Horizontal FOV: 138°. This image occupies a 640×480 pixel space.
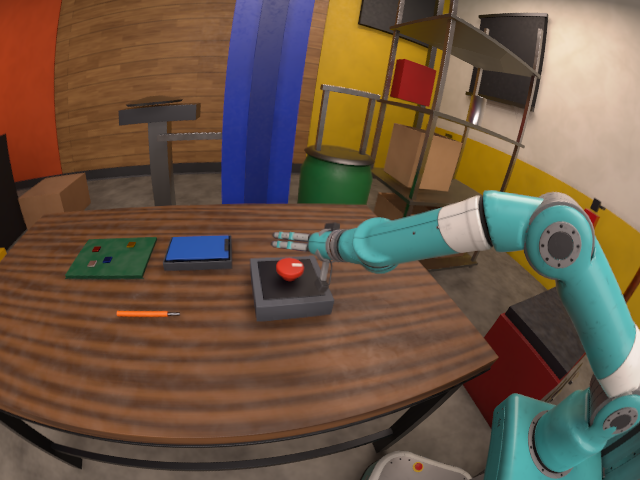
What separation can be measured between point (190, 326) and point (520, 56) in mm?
4272

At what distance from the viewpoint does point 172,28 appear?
2.473 meters

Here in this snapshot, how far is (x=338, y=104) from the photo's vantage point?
12.469 feet

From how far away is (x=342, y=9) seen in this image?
2.935m

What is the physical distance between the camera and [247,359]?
0.485 m

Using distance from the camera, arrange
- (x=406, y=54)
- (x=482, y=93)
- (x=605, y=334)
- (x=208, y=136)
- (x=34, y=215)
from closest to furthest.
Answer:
(x=605, y=334)
(x=208, y=136)
(x=34, y=215)
(x=482, y=93)
(x=406, y=54)

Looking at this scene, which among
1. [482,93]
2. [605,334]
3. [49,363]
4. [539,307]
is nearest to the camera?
[605,334]

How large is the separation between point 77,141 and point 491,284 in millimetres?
5965

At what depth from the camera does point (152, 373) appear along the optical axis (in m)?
0.402

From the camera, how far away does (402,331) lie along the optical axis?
1.988 ft

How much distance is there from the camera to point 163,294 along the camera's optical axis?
585mm

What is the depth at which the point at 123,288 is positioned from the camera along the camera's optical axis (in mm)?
566

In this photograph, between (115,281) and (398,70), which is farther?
(398,70)

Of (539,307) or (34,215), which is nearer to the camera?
(539,307)

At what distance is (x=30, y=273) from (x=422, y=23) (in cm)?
254.1

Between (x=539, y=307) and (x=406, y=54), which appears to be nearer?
(x=539, y=307)

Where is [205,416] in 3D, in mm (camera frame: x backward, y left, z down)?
(-362, 198, 306)

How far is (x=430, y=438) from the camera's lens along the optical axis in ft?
3.387

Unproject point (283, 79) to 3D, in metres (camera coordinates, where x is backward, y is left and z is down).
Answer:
(-1.081, 0.170, -0.749)

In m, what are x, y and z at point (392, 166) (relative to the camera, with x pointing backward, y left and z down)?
(-2.129, -0.610, -0.618)

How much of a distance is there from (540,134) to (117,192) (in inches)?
220.34

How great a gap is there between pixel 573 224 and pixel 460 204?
5.59 inches

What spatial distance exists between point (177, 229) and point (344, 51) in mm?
3868
